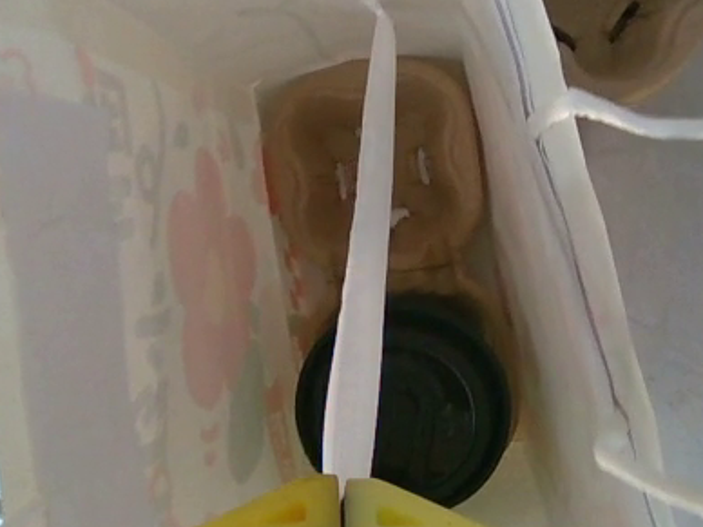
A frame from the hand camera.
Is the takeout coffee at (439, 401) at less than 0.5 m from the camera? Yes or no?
Yes.
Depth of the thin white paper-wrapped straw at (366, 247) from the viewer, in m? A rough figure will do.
Approximately 0.14 m.
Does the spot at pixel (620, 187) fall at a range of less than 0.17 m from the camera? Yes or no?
No.
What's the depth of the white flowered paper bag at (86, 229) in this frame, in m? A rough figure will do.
It's about 0.19 m away.
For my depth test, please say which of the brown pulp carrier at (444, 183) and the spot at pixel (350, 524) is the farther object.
Looks like the brown pulp carrier at (444, 183).
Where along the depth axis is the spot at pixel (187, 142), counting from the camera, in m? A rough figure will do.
It's roughly 0.27 m from the lens.
